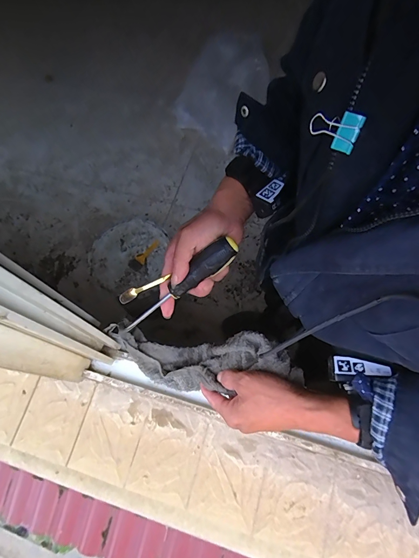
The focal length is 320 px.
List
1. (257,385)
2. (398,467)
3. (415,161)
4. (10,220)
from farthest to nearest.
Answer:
(10,220), (257,385), (398,467), (415,161)

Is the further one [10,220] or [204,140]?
[204,140]

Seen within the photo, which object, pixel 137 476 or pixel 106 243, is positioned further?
pixel 106 243

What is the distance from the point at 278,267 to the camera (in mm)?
339

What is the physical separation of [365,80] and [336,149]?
0.045 m

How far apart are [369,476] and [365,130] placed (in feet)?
1.576

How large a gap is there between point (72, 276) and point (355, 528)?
1.319 m

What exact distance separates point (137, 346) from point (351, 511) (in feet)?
1.283

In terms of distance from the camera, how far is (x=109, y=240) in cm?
114.2

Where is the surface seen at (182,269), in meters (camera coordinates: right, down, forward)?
(-0.033, -0.012, 0.395)

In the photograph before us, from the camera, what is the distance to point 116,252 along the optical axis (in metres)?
1.132

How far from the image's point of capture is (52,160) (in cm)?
166.8

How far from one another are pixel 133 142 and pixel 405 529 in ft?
5.907

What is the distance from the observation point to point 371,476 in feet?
1.540

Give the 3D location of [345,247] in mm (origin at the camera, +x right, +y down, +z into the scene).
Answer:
(99, -23, 234)

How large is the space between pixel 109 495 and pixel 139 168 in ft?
4.831

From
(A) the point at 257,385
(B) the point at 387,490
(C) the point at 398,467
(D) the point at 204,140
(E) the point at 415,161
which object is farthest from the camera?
(D) the point at 204,140

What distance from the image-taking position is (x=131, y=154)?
1.682 metres

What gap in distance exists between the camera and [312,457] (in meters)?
0.483

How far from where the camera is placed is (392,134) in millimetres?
213

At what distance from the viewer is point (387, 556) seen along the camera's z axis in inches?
17.36

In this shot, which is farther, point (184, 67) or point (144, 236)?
point (184, 67)

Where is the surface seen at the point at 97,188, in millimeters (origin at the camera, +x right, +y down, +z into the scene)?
(-555, -448, 1588)
